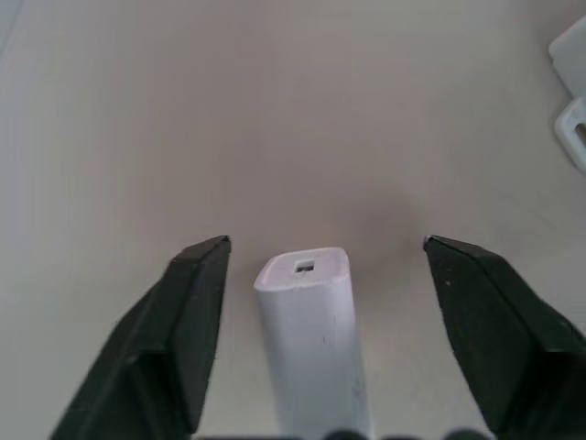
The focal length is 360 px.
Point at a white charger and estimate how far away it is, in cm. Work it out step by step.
Location: (304, 286)
Edge pixels: (268, 353), (358, 340)
Apparent size = √((358 − 268)² + (353 − 340)²) = 91 px
Real size ≈ 2.5 cm
Distance from the camera = focal length × real size / apparent size = 360 × 2.5 / 91 = 9.9 cm
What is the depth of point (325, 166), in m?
0.118
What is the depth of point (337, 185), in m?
0.118
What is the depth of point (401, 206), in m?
0.115
